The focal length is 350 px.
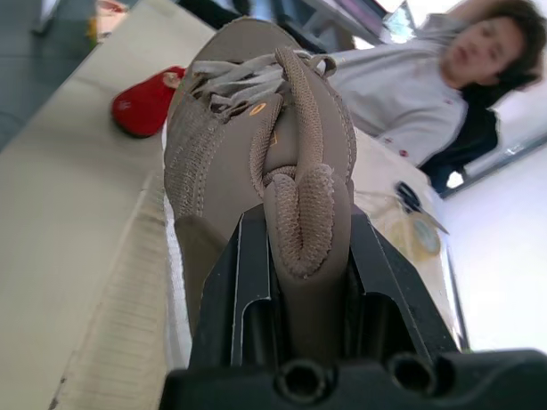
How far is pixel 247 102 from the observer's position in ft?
0.422

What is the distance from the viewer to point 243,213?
0.087 meters

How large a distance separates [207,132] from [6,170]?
349 millimetres

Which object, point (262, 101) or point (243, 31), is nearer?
point (262, 101)

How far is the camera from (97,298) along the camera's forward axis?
0.354 meters

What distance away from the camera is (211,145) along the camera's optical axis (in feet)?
0.396

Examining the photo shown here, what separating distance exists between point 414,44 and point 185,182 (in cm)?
109.0

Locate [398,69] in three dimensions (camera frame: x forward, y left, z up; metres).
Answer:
(0.998, -0.363, 0.393)

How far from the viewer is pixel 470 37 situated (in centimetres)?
91.9

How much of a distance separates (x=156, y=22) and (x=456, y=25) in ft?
2.703

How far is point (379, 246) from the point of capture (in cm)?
7.0

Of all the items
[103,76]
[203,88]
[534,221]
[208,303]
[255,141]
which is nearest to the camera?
[208,303]

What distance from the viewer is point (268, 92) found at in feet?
0.421

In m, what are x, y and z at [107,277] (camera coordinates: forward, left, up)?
(0.369, 0.178, -0.077)

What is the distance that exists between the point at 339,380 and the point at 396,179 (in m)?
0.895

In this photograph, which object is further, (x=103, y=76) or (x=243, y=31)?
(x=103, y=76)

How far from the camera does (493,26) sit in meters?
0.891

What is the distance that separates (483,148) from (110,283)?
104.5cm

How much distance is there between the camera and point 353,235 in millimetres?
73

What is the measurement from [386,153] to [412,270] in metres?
0.922

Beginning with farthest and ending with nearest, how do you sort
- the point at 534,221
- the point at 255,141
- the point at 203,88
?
1. the point at 534,221
2. the point at 203,88
3. the point at 255,141

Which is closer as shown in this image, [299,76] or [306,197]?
[306,197]

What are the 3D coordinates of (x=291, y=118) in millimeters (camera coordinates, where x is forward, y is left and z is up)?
(112, -6, 28)
